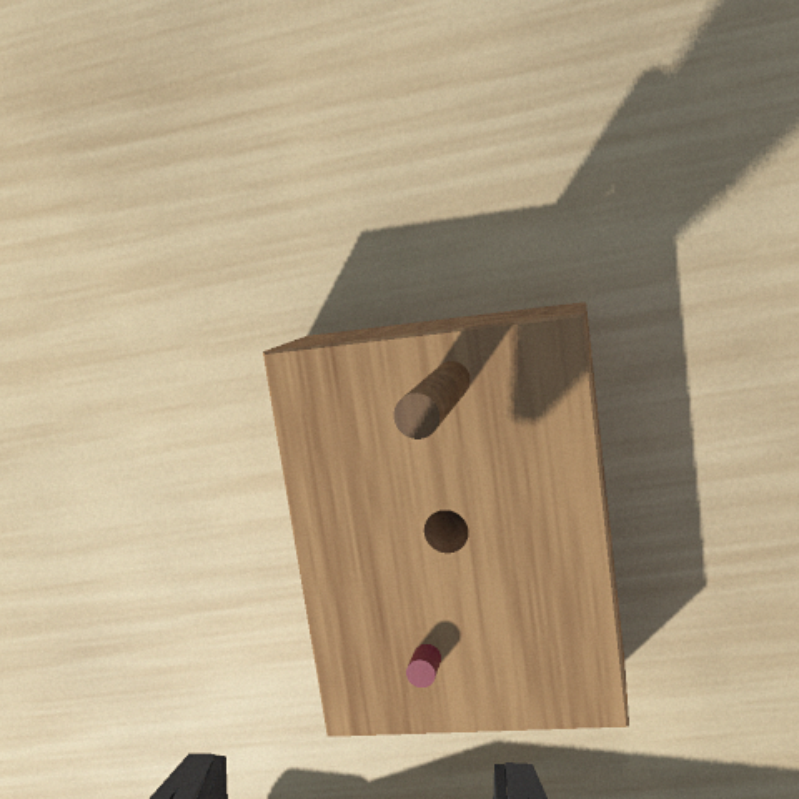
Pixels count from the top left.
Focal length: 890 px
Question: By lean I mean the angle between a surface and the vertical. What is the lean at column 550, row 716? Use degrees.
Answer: Approximately 90°.

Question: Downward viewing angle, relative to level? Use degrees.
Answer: Approximately 74°.

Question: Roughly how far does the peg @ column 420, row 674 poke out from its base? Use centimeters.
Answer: Approximately 0.6 cm.

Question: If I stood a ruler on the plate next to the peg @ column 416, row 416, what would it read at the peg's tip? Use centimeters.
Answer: Approximately 2.9 cm.

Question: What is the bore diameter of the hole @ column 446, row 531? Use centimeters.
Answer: Approximately 0.8 cm.

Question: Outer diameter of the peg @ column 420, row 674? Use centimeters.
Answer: Approximately 0.5 cm.

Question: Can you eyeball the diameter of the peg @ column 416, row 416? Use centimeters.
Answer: Approximately 0.6 cm.

